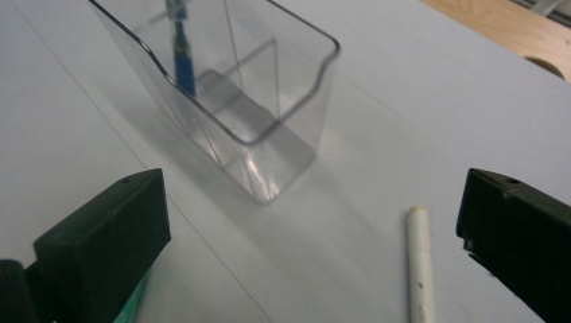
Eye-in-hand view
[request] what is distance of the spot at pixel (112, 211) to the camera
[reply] Around 6.6 centimeters.
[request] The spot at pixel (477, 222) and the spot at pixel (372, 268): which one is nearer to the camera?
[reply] The spot at pixel (477, 222).
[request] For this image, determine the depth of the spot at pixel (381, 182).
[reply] Around 20.6 centimeters.
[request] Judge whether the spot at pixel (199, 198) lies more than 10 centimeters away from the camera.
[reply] Yes.
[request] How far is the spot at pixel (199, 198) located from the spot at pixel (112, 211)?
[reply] Around 13.9 centimeters.
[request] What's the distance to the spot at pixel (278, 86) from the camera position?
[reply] Around 18.9 centimeters.
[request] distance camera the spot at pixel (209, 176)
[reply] Around 21.1 centimeters.
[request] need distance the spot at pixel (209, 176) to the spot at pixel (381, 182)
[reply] Around 12.3 centimeters.
